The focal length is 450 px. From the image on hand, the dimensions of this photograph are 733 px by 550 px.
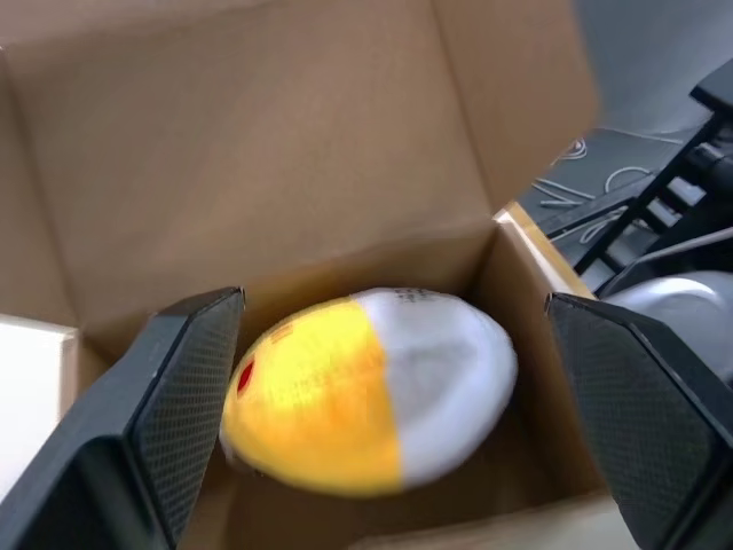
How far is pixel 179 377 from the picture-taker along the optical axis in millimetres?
66

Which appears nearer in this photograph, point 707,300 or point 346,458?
point 346,458

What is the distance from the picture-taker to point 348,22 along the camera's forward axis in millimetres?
184

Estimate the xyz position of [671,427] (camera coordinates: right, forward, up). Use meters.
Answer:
(0.043, 0.063, -0.022)

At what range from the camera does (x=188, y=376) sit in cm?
6.9

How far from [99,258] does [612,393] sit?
176mm

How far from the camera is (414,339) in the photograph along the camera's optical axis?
160 millimetres

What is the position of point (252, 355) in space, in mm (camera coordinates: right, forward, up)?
(-42, 169, -30)

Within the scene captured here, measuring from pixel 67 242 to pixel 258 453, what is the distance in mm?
109

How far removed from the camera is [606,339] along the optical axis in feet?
0.259

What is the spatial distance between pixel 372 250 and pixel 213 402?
11.4 cm

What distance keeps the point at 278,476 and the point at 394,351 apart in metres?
0.058

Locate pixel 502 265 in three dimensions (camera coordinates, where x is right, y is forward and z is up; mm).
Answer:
(58, 194, 5)

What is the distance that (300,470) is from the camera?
0.493ft

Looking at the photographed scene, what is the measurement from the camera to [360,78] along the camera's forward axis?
18.5 cm

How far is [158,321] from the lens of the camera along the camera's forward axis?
0.248 feet

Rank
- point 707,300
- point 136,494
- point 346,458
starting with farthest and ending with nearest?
point 707,300
point 346,458
point 136,494

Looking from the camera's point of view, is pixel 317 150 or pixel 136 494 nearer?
pixel 136 494

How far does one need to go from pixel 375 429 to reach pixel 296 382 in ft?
0.101

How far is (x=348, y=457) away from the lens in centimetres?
14.9

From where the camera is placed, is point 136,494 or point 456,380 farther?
point 456,380

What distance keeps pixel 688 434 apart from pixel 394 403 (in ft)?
0.324

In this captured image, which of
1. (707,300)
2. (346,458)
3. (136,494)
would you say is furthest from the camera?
(707,300)
